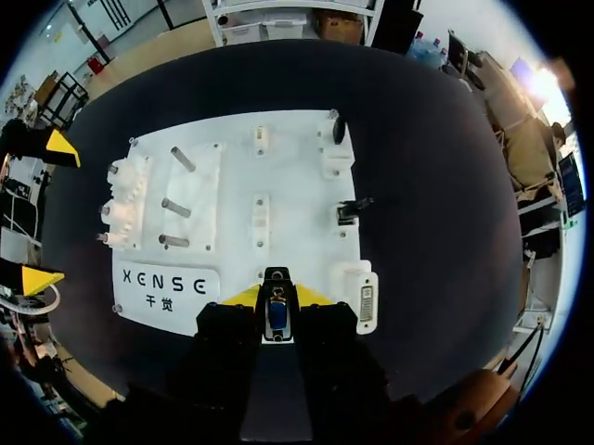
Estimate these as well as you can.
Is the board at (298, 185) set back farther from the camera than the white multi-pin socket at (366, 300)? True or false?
true

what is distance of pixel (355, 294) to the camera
about 0.118 m

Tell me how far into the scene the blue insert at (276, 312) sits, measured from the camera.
about 0.090 m

